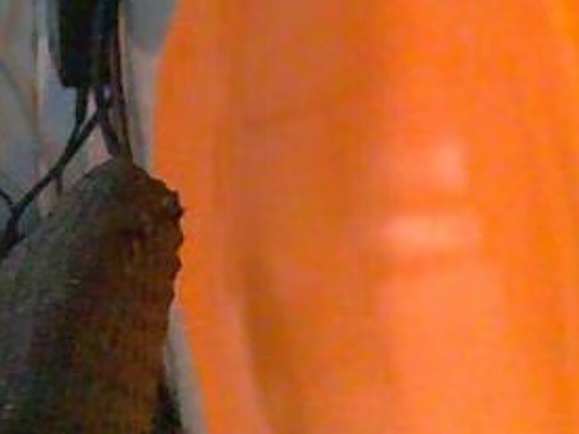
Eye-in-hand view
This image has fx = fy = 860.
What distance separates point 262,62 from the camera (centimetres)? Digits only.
21.4
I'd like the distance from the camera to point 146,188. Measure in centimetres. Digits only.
9.8
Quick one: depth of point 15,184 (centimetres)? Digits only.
56.3
